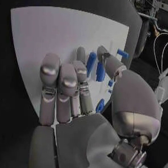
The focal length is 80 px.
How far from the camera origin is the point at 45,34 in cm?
8.6

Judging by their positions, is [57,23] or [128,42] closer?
[57,23]

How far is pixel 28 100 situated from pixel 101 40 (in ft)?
0.606

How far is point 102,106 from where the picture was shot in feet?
1.208

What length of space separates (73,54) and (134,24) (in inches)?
15.91

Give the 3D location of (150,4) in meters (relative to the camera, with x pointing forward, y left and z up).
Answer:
(0.601, -1.047, 0.991)

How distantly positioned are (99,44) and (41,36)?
13.1 cm

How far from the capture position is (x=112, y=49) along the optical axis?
22.7 centimetres

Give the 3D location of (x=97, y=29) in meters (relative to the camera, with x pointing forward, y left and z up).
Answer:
(0.145, -0.028, 0.095)

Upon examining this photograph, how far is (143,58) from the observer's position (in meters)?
2.222

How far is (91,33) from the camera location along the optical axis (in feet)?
0.457

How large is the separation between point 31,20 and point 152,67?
3139 millimetres

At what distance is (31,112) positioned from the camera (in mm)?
124

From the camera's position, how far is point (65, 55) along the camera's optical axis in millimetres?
124

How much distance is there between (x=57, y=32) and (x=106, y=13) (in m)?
0.131

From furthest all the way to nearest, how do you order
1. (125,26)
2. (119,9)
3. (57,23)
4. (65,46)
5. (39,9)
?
(125,26) > (119,9) > (65,46) > (57,23) > (39,9)

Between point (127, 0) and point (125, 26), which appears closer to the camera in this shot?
point (127, 0)

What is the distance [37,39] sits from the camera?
82 mm

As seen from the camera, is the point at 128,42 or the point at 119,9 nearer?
the point at 119,9

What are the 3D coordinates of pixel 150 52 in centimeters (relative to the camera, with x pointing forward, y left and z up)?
(194.1, -244.2, 86.3)

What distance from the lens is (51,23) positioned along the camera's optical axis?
0.276 ft

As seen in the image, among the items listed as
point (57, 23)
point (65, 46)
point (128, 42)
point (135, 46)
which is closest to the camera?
point (57, 23)

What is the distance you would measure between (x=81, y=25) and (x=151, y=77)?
2473 mm
